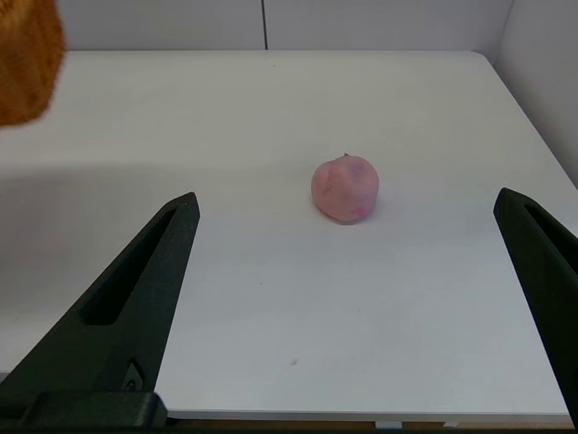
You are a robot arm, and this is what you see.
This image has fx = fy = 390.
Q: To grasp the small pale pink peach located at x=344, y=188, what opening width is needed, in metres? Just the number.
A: 0.065
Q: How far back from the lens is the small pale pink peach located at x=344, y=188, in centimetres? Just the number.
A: 36.4
